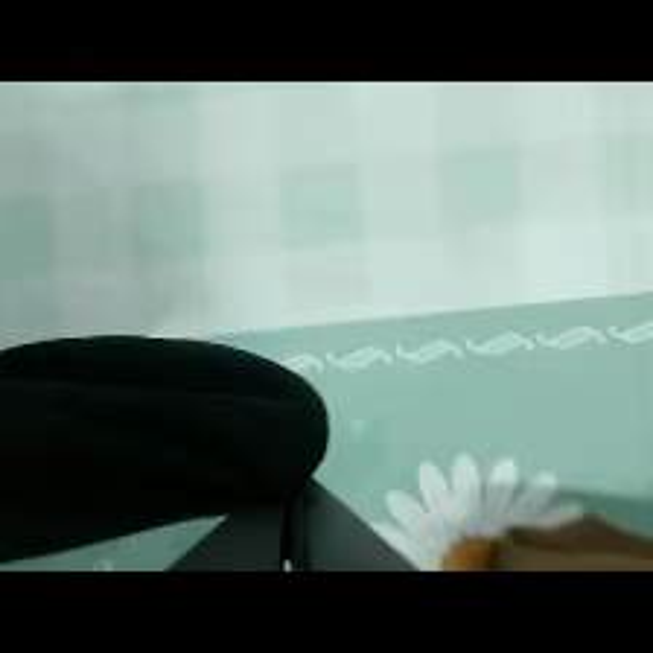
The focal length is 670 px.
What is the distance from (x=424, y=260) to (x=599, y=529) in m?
0.164

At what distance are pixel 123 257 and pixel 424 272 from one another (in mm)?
163

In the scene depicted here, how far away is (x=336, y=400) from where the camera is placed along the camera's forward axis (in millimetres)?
364

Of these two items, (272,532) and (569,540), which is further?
(569,540)

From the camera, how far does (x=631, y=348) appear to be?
1.131ft

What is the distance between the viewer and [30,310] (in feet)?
1.225

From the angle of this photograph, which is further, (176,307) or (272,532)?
(176,307)

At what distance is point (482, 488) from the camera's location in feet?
1.174

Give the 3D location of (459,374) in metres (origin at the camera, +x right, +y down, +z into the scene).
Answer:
(0.093, 0.006, 0.355)

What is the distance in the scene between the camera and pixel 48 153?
1.186ft

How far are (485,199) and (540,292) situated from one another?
5.7 centimetres

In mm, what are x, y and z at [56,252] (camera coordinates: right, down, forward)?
(-125, -61, 369)

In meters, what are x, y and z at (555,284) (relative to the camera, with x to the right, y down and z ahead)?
(0.141, -0.041, 0.348)

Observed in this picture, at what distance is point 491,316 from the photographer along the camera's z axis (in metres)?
0.351

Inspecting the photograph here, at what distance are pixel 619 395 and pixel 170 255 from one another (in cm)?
24.8

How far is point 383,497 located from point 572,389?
0.376 ft

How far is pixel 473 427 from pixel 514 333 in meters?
0.054

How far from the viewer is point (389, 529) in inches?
14.41

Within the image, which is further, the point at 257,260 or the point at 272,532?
the point at 257,260

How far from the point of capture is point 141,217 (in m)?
0.365

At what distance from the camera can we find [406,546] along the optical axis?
364mm
